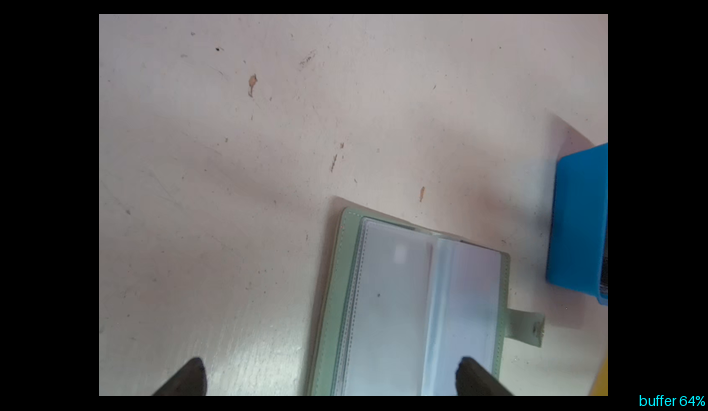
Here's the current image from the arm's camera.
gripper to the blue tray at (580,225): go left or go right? Right
